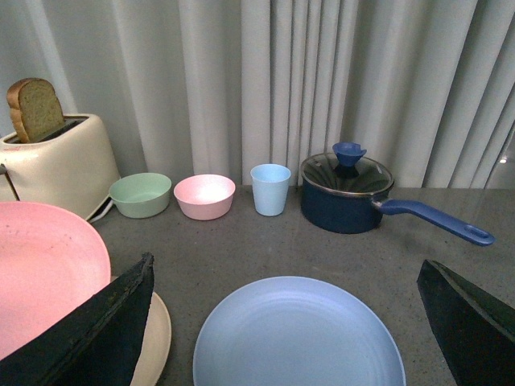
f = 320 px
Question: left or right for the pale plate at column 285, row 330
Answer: The pale plate at column 285, row 330? right.

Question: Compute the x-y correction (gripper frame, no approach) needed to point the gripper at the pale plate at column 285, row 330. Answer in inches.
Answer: It's 1.0 in right and 10.6 in down in the gripper's frame.

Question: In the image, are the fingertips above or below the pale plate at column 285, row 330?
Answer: In the image, the fingertips are above the pale plate at column 285, row 330.

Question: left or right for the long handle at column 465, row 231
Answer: The long handle at column 465, row 231? right.

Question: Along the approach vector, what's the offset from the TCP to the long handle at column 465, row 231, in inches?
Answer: Looks like 10.7 in.

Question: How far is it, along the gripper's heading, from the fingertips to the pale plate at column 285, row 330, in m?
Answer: 0.183 m forward.

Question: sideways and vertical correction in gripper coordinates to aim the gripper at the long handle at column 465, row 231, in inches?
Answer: It's 10.7 in right and 7.3 in down.

